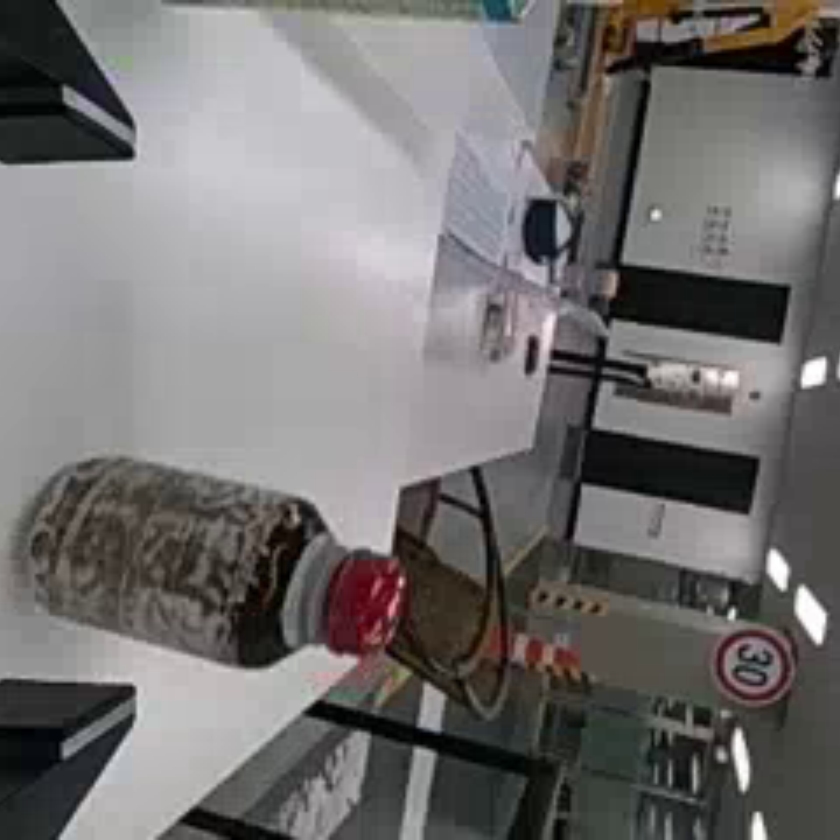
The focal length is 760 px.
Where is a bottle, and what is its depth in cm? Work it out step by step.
Pixel: (190, 561)
Opposite edges: (28, 522), (401, 615)
Apparent size = √((401 − 28)² + (615 − 522)²) = 384 px
Physical size ≈ 13.7 cm
Distance = focal length × physical size / apparent size = 760 × 13.7 / 384 = 27.1 cm
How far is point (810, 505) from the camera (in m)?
6.833
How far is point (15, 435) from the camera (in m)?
0.259
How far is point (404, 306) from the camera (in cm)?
62.4
